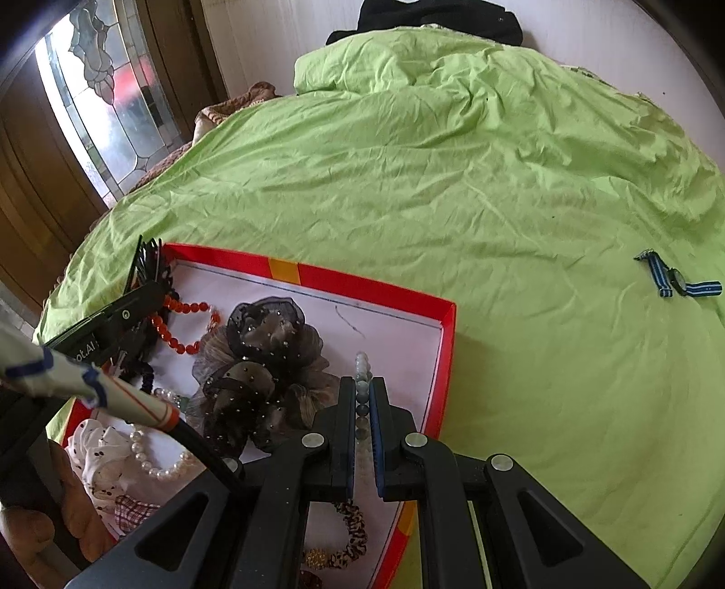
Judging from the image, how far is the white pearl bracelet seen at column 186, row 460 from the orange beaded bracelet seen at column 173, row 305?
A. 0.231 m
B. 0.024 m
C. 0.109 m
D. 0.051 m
C
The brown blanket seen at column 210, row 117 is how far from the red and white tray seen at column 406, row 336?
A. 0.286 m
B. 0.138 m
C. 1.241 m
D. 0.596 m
D
